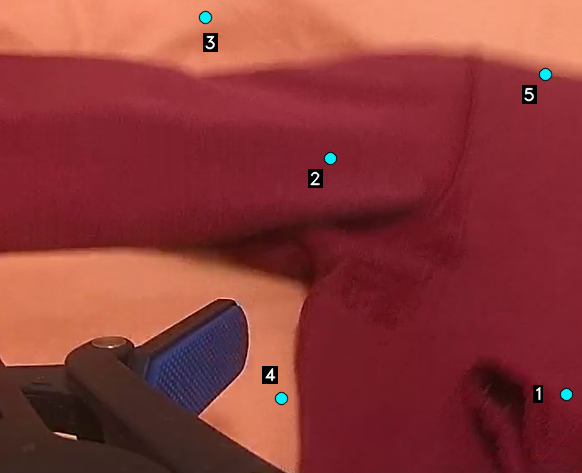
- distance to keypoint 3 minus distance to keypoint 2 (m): 0.076
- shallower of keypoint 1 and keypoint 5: keypoint 1
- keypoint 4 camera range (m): 0.199
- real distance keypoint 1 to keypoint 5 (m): 0.184
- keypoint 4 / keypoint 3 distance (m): 0.214
